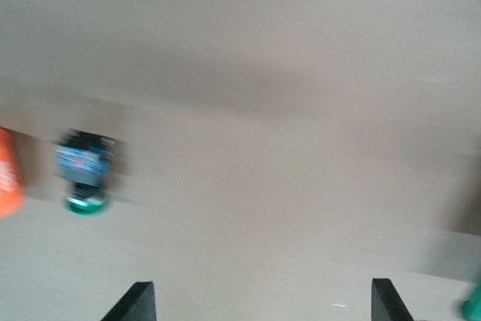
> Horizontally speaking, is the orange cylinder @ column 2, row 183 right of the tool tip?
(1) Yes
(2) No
2
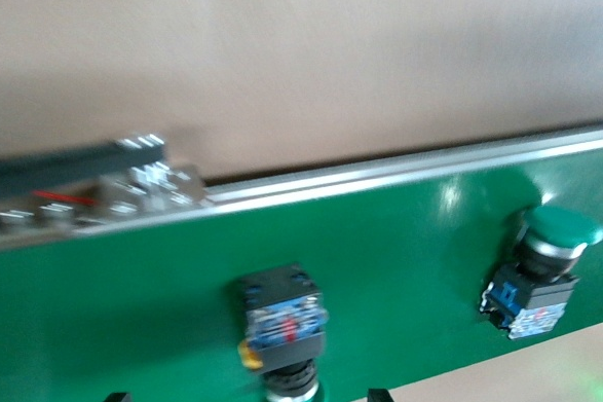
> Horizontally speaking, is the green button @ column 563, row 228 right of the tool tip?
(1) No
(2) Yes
2
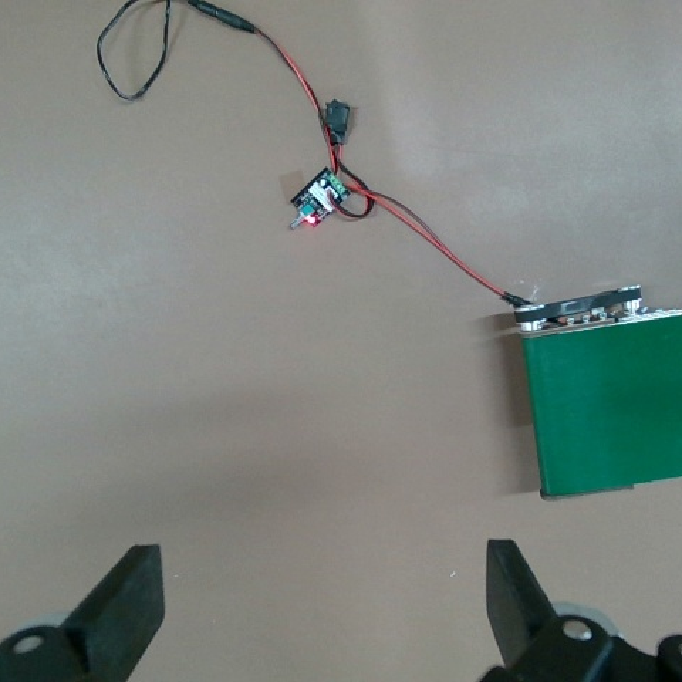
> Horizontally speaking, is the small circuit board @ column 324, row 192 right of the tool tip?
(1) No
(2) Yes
1
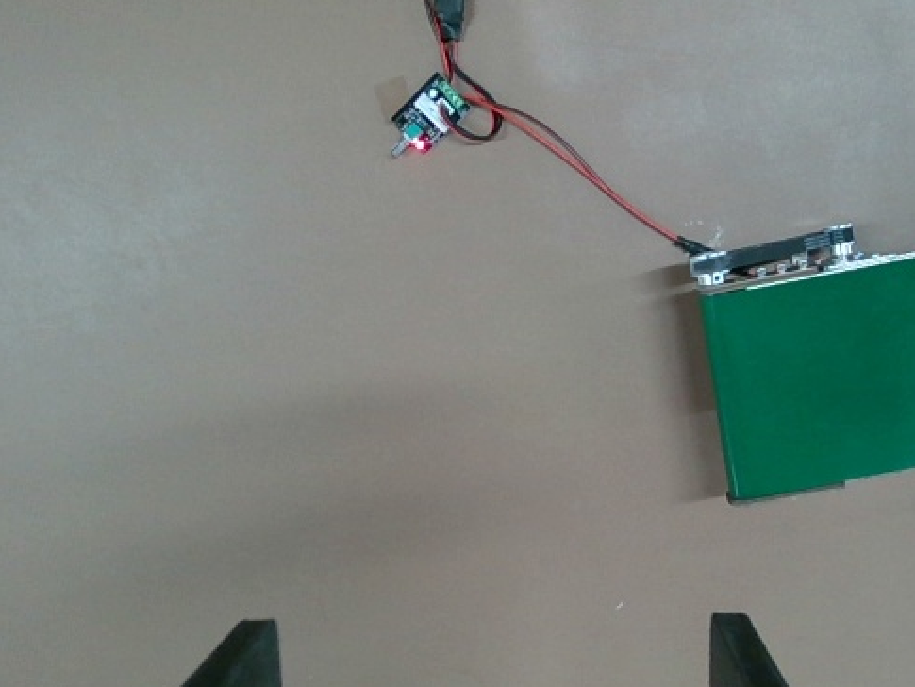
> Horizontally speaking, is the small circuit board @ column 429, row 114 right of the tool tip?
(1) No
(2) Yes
1
